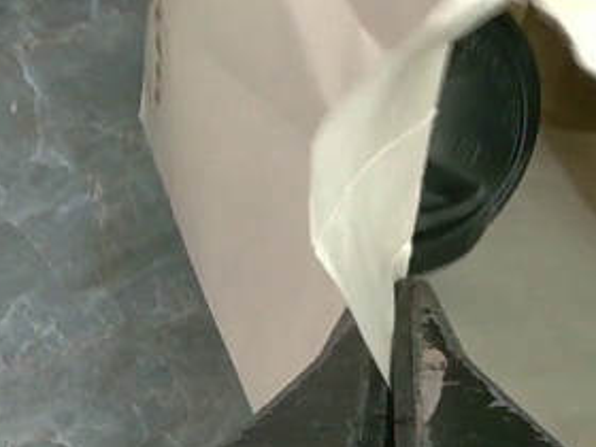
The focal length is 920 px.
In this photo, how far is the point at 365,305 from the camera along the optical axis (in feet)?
0.420

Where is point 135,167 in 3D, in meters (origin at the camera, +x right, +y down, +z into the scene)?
(-0.059, -0.021, 0.352)

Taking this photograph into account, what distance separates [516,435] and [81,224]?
0.276 meters

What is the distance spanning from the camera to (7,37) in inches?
13.78

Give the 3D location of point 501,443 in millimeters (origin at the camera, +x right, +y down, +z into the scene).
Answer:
(19, 20, 83)

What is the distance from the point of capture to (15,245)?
33.6cm

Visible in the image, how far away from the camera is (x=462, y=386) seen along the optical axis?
9.9cm

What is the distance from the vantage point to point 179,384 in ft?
1.116

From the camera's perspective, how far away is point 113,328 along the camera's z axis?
339 mm

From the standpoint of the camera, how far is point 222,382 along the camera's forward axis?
0.344m

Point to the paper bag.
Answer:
[239, 79]

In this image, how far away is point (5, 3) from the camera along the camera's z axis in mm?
353

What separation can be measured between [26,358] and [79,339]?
0.72 inches

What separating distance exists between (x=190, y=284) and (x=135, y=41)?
0.096 meters
